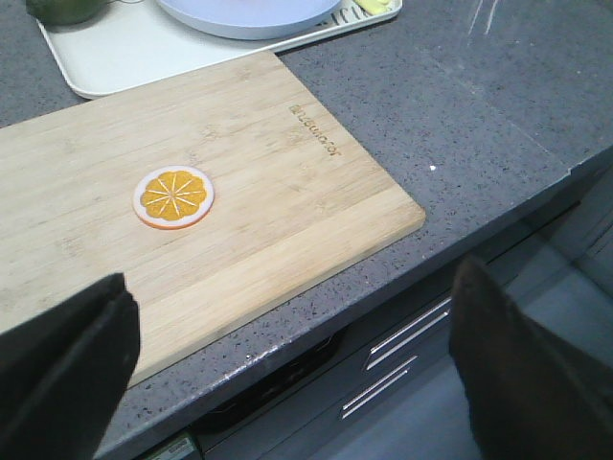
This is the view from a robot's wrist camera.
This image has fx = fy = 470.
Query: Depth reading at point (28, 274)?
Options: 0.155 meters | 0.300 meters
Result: 0.300 meters
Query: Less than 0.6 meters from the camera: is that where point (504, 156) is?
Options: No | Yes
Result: Yes
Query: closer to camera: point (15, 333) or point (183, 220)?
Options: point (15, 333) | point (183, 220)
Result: point (15, 333)
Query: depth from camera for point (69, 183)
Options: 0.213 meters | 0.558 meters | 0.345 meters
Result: 0.345 meters
